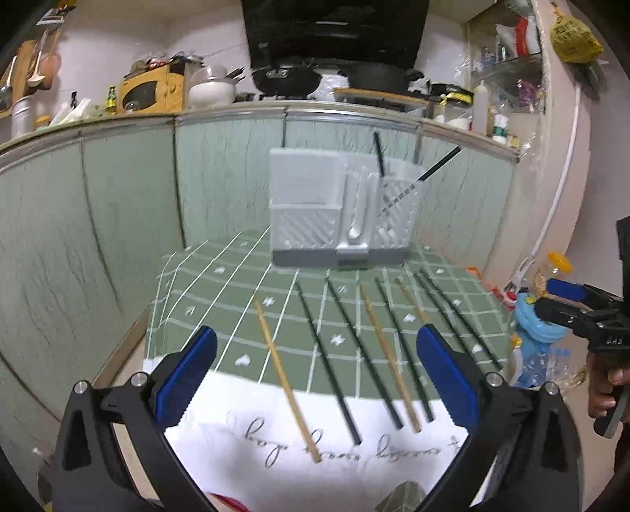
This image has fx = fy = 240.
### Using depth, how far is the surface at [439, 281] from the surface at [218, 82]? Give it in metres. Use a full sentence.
Taking depth into account, the surface at [439, 281] and the surface at [218, 82] are 0.924 m apart.

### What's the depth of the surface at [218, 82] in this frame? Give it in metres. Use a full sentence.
From the lens, the surface at [218, 82] is about 0.645 m away.

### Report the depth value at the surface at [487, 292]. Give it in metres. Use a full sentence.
The z-distance from the camera to the surface at [487, 292] is 0.362 m.

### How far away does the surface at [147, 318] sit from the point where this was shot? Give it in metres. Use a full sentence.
The surface at [147, 318] has a depth from the camera of 0.752 m.

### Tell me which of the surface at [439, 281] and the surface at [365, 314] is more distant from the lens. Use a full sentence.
Seen from the camera, of the surface at [439, 281] and the surface at [365, 314] the further one is the surface at [439, 281].

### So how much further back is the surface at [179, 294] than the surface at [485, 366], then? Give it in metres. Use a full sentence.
The depth of the surface at [179, 294] exceeds that of the surface at [485, 366] by 0.075 m.

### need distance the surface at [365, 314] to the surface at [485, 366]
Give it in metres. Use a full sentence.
The surface at [365, 314] and the surface at [485, 366] are 0.182 m apart.

